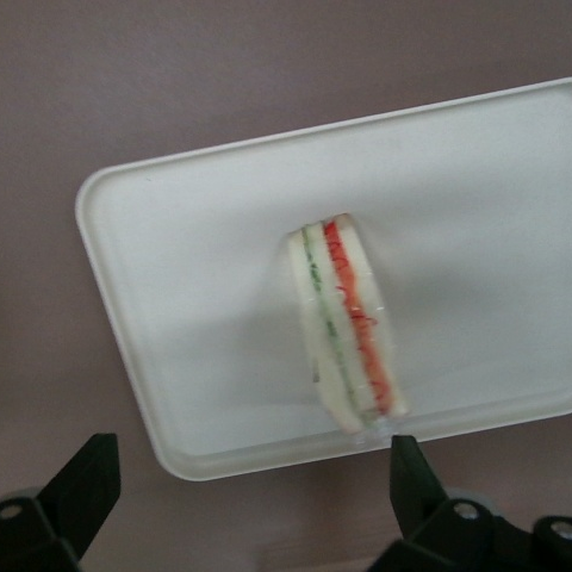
Tool tip moves 29 centimeters along its heading. Still short of the sandwich afterwards?
No.
Is the gripper going to be short of the cream tray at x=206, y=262 even after moving 35 centimeters in the direction it points?
No.
The sandwich is the target. How far do I shift sideways and vertically to align? Round it.
Getting the TCP in line with the sandwich takes 4 centimeters to the right and 1 centimeter up.
